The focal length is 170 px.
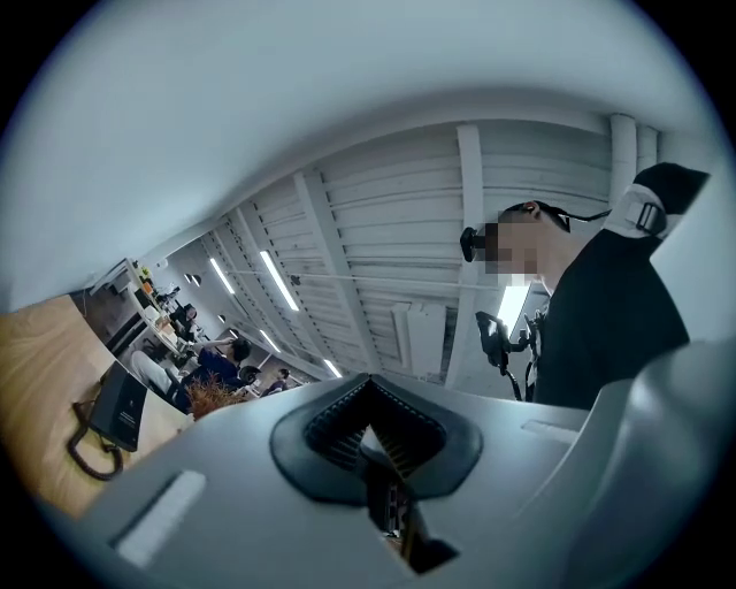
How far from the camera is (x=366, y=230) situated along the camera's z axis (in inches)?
83.22

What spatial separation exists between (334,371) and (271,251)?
3.344m

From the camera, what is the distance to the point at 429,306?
2183 mm

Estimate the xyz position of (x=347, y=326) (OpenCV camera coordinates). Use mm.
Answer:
(-412, 742, 3738)

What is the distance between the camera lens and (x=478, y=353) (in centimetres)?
249.7

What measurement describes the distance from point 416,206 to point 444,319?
4.409 feet

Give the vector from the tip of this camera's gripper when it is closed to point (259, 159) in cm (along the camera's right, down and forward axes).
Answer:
(-90.4, -116.7, 98.6)

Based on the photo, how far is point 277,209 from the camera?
2536 mm

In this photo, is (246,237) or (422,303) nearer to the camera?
(422,303)

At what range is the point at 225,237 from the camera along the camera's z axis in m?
3.530

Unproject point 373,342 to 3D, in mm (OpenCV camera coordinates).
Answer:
(136, 1052, 3560)

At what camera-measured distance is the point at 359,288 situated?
2.831 m

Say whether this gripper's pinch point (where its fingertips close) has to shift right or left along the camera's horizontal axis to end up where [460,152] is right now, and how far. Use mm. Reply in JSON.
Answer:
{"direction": "right", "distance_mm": 702}

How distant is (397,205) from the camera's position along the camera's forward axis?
1.748 m

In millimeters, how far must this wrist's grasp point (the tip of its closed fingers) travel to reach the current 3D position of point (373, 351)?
3737

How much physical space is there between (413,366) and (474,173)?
288.3 centimetres

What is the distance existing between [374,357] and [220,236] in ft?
15.473

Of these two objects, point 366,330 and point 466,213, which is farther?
point 366,330

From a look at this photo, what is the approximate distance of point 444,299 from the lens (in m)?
2.215

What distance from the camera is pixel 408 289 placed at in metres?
2.387

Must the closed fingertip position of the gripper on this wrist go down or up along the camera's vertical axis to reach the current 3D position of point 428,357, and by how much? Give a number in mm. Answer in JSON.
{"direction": "down", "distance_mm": 973}

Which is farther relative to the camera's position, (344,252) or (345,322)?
(345,322)

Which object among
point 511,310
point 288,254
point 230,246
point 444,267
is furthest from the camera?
point 230,246

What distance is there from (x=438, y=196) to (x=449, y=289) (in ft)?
3.725

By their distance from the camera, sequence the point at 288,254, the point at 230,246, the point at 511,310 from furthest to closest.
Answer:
the point at 230,246 → the point at 288,254 → the point at 511,310

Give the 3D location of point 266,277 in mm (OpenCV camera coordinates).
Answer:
(-2608, -378, 4131)

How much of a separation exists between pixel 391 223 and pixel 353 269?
0.964 meters
